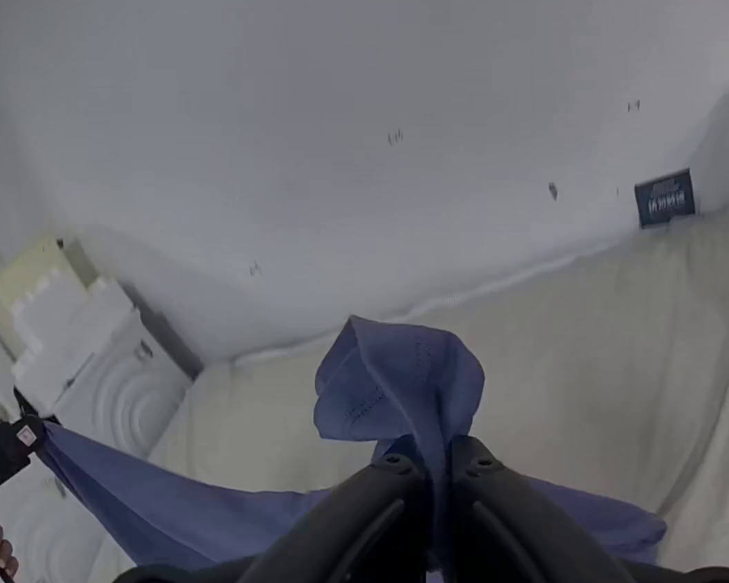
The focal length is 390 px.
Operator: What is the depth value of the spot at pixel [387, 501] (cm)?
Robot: 7.9 cm.
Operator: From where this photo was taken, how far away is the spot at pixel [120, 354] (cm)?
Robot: 135.6 cm.
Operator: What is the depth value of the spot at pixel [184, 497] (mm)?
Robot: 203 mm.
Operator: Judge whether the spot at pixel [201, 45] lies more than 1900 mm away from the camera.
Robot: No.
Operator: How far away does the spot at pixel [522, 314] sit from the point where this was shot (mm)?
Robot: 873 mm.
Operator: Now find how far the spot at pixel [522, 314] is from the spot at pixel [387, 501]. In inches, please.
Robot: 34.4 in.
